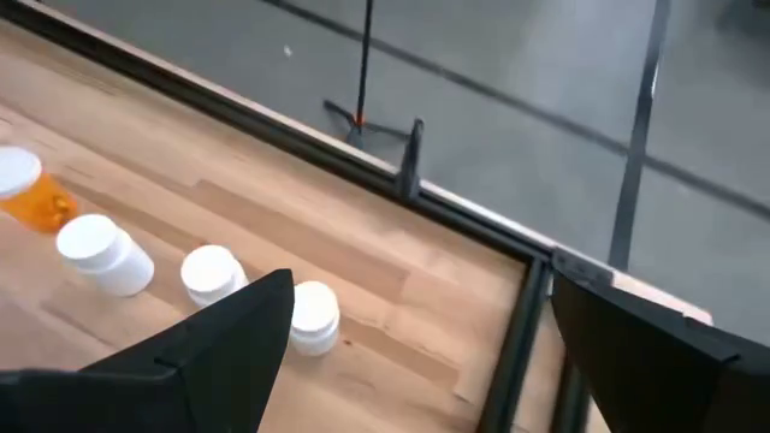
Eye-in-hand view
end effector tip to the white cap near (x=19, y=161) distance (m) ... 0.352
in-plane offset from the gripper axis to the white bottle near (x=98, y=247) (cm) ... 21.2 to the left, 5.7 down
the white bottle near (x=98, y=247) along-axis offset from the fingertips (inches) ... 5.7
